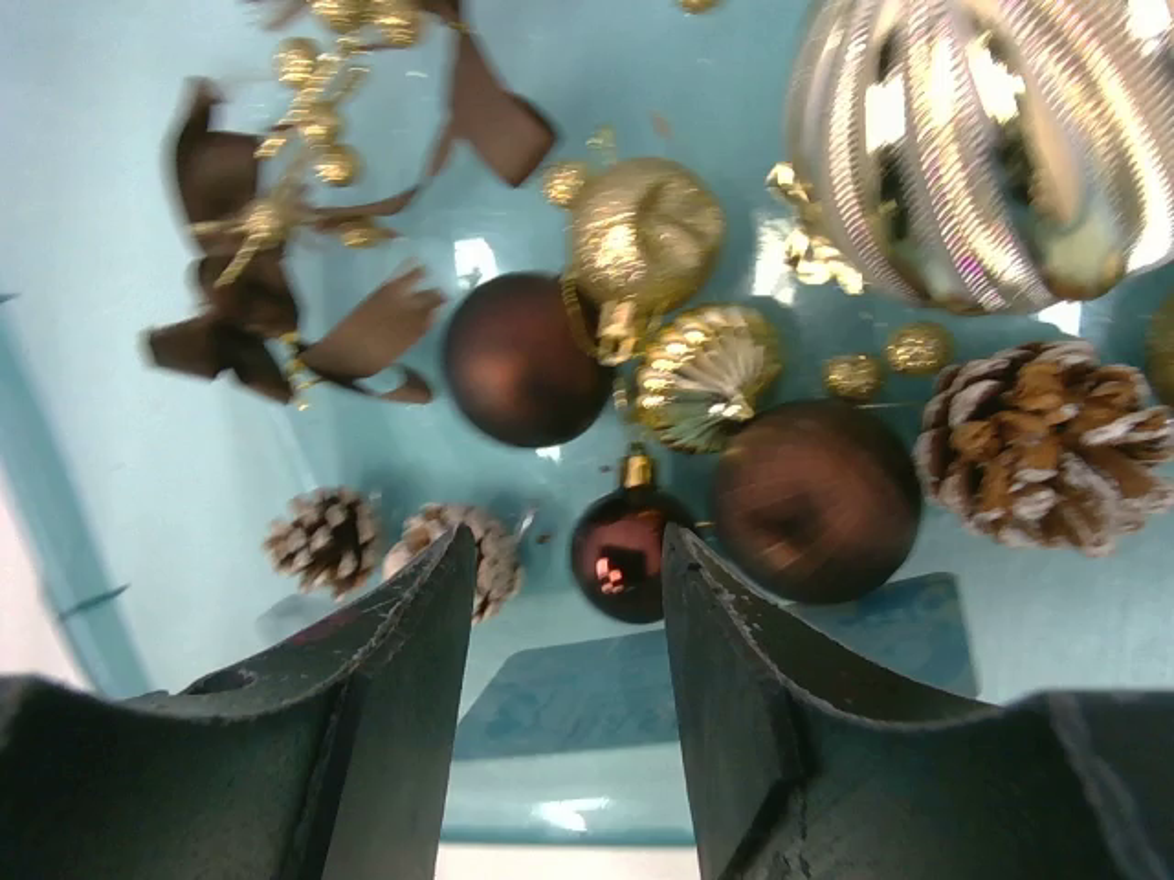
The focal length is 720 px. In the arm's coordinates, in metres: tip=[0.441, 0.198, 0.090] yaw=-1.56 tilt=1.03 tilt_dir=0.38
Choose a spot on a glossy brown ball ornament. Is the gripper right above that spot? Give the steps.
Glossy brown ball ornament: at (617, 539)
Spot straight below the gripper: (652, 533)
Offset right in the image ≈ -0.009 m
Offset up in the image ≈ -0.002 m
Image right, in the arm's axes = (cos(yaw), sin(yaw)) = (cos(-1.56), sin(-1.56)) = (0.011, -1.000)
Image up, in the arm's axes = (-sin(yaw), cos(yaw)) = (1.000, 0.011)
Move = offset right × image right + offset up × image up = -0.009 × (0.011, -1.000) + (-0.002) × (1.000, 0.011) = (-0.002, 0.009) m
Goal = tip + move = (0.441, 0.198) + (-0.002, 0.009) = (0.439, 0.207) m
Length of the move = √((-0.002)² + 0.009²) = 0.009 m
Lined up (within 0.02 m)? 0.009 < 0.02, so yes
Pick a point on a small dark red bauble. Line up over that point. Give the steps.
Small dark red bauble: at (817, 494)
Spot straight below the gripper: (652, 533)
Offset right in the image ≈ 0.044 m
Offset up in the image ≈ 0.011 m
Image right, in the arm's axes = (cos(yaw), sin(yaw)) = (cos(-1.56), sin(-1.56)) = (0.011, -1.000)
Image up, in the arm's axes = (-sin(yaw), cos(yaw)) = (1.000, 0.011)
Move = offset right × image right + offset up × image up = 0.044 × (0.011, -1.000) + 0.011 × (1.000, 0.011) = (0.011, -0.044) m
Goal = tip + move = (0.441, 0.198) + (0.011, -0.044) = (0.452, 0.154) m
Length of the move = √(0.011² + (-0.044)²) = 0.045 m
Already lined up (within 0.02 m)? 0.045 ≥ 0.02, so no
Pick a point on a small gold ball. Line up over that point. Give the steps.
Small gold ball: at (919, 349)
Spot straight below the gripper: (652, 533)
Offset right in the image ≈ 0.062 m
Offset up in the image ≈ 0.045 m
Image right, in the arm's axes = (cos(yaw), sin(yaw)) = (cos(-1.56), sin(-1.56)) = (0.011, -1.000)
Image up, in the arm's axes = (-sin(yaw), cos(yaw)) = (1.000, 0.011)
Move = offset right × image right + offset up × image up = 0.062 × (0.011, -1.000) + 0.045 × (1.000, 0.011) = (0.046, -0.062) m
Goal = tip + move = (0.441, 0.198) + (0.046, -0.062) = (0.487, 0.136) m
Length of the move = √(0.046² + (-0.062)²) = 0.077 m
Already lined up (within 0.02 m)? 0.077 ≥ 0.02, so no
